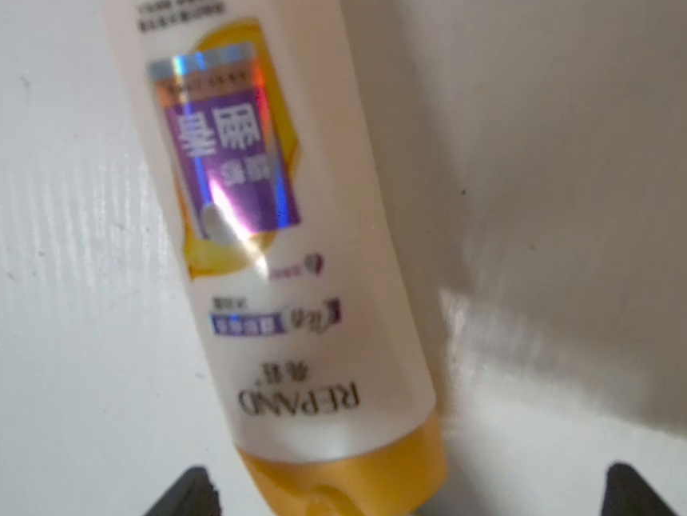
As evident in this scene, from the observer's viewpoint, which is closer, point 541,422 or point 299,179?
point 299,179

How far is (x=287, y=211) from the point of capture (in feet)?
0.28

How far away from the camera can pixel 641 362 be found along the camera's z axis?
4.09 inches

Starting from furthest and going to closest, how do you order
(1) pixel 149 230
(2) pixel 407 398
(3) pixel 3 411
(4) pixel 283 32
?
(3) pixel 3 411, (1) pixel 149 230, (2) pixel 407 398, (4) pixel 283 32

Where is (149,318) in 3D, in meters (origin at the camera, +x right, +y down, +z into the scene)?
(-0.044, 0.012, 0.134)

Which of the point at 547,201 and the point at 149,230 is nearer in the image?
the point at 547,201

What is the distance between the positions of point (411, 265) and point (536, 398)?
0.04 m

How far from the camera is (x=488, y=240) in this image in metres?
0.10

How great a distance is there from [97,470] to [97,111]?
3.75 inches

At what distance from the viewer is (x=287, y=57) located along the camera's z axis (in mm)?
79

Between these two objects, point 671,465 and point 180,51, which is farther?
point 671,465

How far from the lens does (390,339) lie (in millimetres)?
98

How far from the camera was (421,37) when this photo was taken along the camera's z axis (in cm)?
9.1

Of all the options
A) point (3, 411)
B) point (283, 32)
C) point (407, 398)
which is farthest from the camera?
point (3, 411)

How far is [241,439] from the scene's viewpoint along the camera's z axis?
0.11 metres

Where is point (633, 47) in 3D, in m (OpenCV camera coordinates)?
(0.049, -0.033, 0.081)

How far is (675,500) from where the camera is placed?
0.12m

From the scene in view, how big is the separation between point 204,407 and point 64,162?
0.206ft

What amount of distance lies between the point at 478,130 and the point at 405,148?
1.4 cm

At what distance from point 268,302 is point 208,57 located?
0.04 metres

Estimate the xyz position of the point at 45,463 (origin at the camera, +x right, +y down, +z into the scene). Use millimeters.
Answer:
(-81, 52, 166)

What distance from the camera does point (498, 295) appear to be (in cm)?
10.8

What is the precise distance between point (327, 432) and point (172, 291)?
0.05 m
